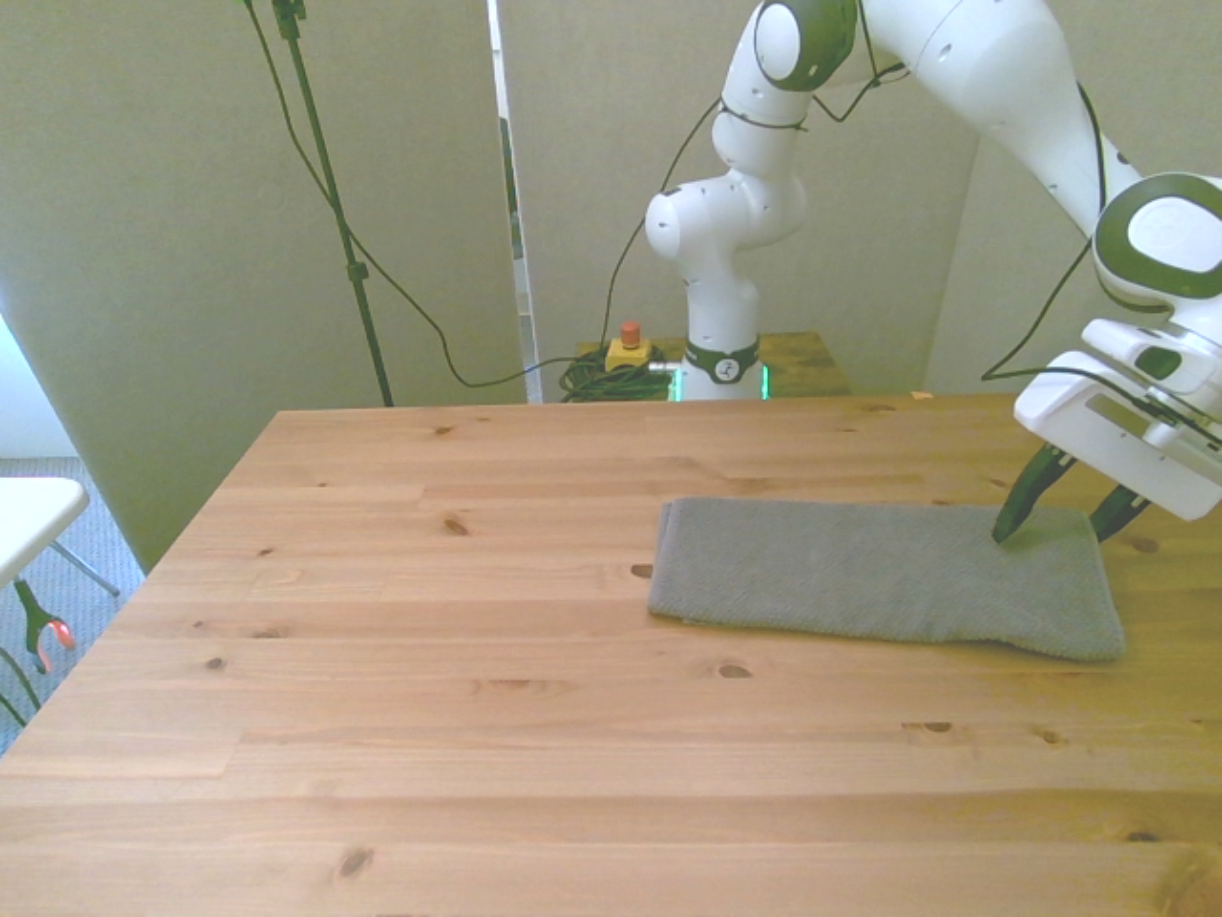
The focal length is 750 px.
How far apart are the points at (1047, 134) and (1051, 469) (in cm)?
32.0
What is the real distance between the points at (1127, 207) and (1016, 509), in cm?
25.8
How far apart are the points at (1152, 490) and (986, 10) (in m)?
0.43
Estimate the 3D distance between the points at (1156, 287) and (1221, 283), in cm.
4.0
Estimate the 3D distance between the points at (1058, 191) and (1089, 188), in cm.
2.5
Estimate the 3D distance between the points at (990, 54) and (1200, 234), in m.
0.23
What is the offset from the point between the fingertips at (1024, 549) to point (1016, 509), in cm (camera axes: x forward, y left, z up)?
-3.1, 2.4, 3.9
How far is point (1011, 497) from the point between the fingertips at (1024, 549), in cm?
5.7
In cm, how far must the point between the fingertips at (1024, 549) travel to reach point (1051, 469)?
9.0
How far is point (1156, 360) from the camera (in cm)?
57.2
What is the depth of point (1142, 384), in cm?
58.6
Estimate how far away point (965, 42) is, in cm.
64.7
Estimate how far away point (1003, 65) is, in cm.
64.1
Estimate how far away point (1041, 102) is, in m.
0.67
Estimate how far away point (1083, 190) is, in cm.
70.5
